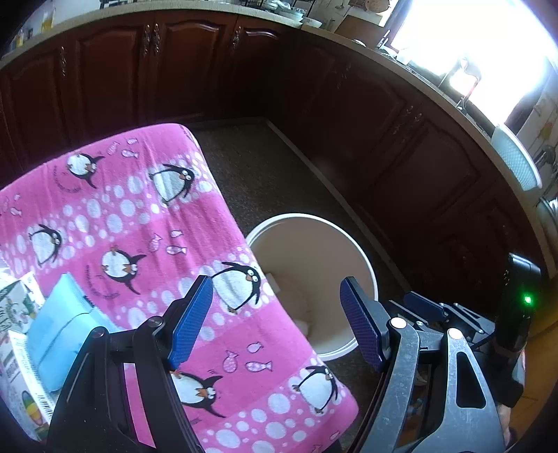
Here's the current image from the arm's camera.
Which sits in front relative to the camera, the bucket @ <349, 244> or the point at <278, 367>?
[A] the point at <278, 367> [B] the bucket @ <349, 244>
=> [A]
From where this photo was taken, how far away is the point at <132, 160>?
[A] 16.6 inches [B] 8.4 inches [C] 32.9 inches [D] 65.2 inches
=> [B]
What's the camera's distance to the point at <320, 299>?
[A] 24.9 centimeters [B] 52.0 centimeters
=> [B]
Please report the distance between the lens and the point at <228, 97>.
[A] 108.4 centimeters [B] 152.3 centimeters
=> [A]
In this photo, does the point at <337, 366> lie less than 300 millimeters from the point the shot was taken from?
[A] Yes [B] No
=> [B]
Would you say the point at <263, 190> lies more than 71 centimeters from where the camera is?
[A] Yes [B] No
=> [A]
